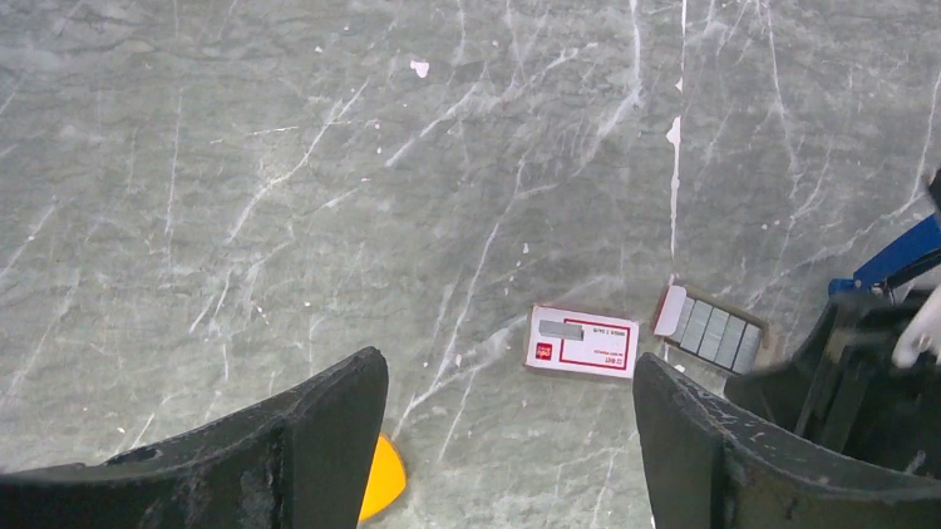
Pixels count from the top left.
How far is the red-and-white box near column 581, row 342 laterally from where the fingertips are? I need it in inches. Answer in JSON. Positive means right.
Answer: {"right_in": 1.4}
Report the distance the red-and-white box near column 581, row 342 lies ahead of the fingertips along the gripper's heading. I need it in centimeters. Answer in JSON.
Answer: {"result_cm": 10.9}
